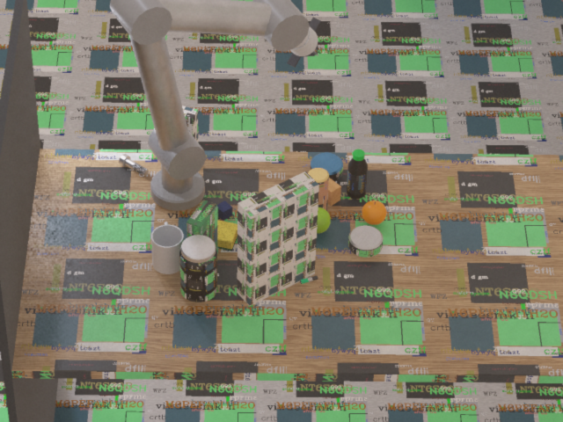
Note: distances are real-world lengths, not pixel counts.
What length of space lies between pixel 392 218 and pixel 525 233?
13.26 inches

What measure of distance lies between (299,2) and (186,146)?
2.215 m

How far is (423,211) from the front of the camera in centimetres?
480.2

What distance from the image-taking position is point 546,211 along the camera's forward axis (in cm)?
481.1

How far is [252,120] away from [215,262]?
6.149 feet

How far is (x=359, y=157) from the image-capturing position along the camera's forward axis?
474.1 cm

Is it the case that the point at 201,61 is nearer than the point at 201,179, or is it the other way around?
the point at 201,179

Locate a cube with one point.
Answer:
(224, 210)

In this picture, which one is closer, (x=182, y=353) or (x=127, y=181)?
(x=182, y=353)

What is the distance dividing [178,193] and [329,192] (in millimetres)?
384

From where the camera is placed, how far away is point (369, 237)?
15.357 ft

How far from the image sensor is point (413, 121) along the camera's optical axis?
6.326 metres

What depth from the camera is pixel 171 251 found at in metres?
4.570

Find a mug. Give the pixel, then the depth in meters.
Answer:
(166,248), 4.562 meters

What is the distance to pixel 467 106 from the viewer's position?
638.6cm

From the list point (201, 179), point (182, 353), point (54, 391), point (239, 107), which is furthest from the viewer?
point (239, 107)

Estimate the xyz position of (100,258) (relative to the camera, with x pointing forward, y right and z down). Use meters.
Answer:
(4.660, -0.447, 0.116)

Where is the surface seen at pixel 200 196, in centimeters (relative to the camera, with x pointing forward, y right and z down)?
(478.9, -20.7, -3.7)

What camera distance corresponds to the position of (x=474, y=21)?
671.5 centimetres
